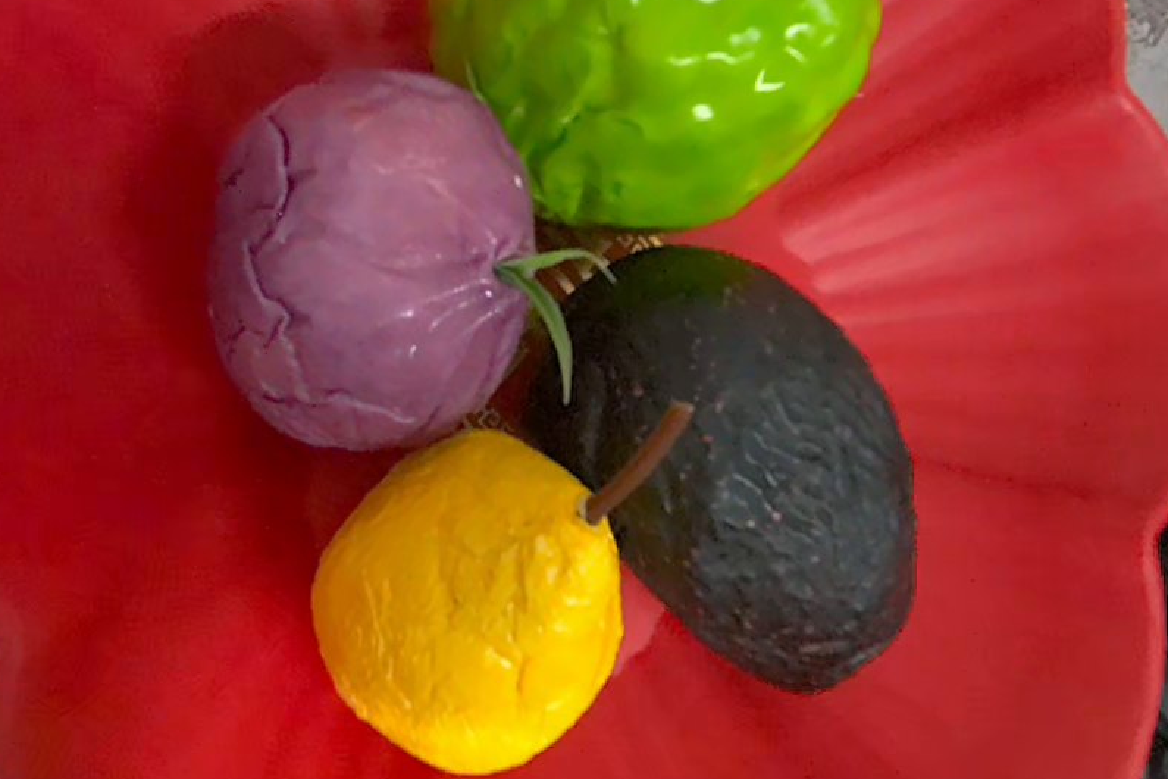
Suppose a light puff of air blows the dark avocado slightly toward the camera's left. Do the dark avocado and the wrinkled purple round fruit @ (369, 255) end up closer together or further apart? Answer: closer together
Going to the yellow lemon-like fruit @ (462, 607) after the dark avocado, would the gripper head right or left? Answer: left
